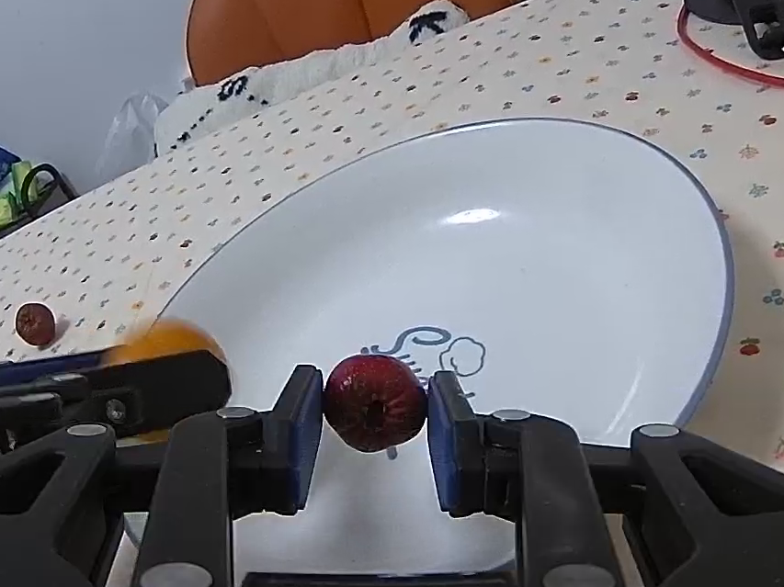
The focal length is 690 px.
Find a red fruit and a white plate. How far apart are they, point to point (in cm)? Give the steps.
Red fruit: at (371, 394), depth ≈ 13.3 cm
White plate: at (555, 262), depth ≈ 23.1 cm
Gap across the image ≈ 6.5 cm
Depth gap = 23.1 - 13.3 = 9.8 cm
Straight-line distance = √(gap across the image² + depth gap²) = √(6.5² + 9.8²) = 11.8 cm
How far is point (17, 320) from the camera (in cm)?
36.6
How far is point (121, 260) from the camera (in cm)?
42.1
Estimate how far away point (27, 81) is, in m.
1.746
